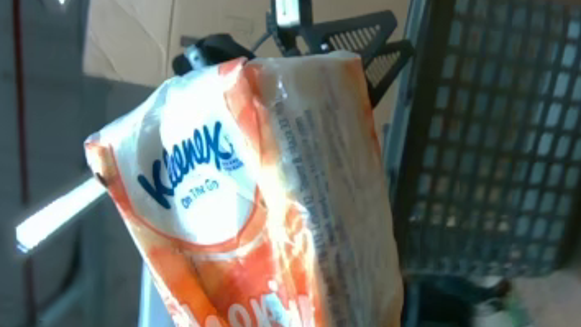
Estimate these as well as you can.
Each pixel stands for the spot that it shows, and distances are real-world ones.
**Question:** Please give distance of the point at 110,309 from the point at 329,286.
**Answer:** 154.6 in

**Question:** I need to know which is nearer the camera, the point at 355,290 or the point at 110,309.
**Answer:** the point at 355,290

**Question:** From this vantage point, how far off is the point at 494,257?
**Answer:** 26.1 in

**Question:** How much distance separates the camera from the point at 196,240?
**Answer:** 3.8 in

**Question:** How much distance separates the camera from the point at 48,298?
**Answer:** 142.5 in

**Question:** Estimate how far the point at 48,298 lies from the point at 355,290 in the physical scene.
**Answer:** 156.3 in

